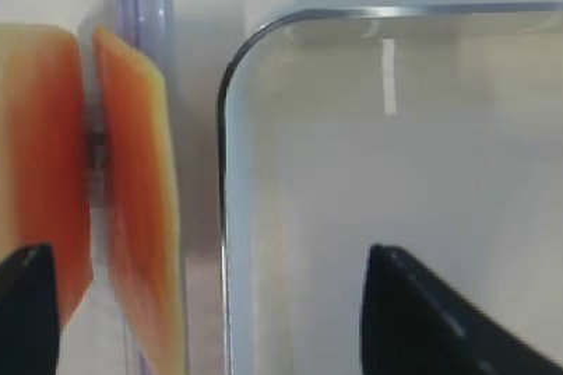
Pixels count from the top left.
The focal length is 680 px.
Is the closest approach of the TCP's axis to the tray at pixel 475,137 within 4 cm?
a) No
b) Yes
a) No
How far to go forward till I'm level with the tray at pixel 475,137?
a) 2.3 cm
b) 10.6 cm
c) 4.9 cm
b) 10.6 cm
